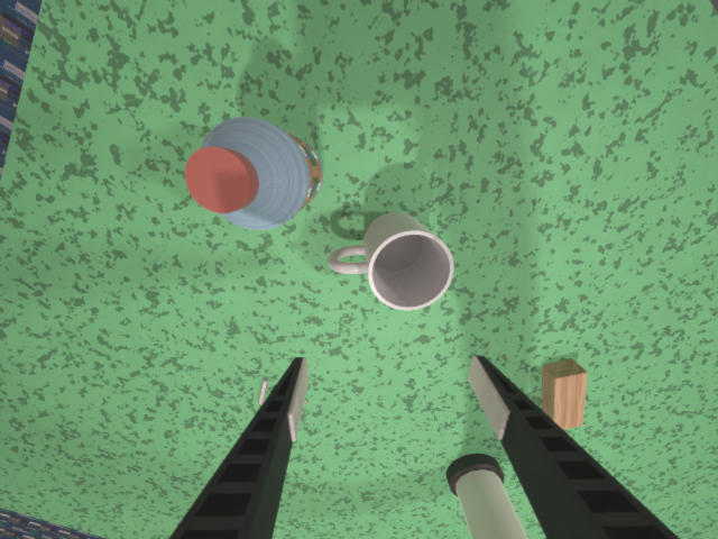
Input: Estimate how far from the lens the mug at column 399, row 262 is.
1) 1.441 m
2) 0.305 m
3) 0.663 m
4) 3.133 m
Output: 2)
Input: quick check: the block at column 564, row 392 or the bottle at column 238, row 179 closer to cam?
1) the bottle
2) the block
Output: 1)
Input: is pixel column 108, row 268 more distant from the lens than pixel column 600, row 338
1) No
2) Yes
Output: 1)
